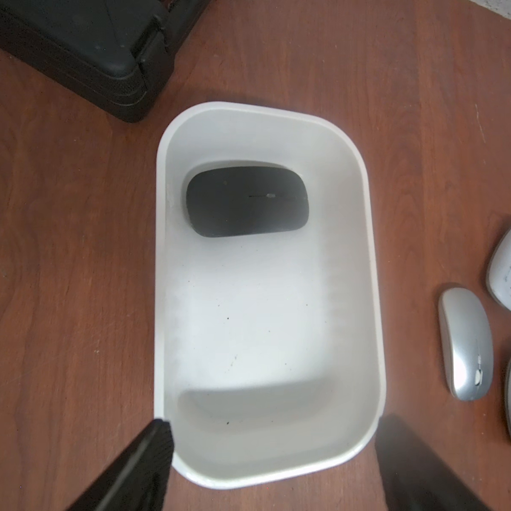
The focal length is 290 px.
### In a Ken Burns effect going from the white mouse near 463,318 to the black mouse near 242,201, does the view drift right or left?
left

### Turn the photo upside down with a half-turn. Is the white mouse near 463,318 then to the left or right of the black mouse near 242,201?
left

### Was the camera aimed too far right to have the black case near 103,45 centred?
yes

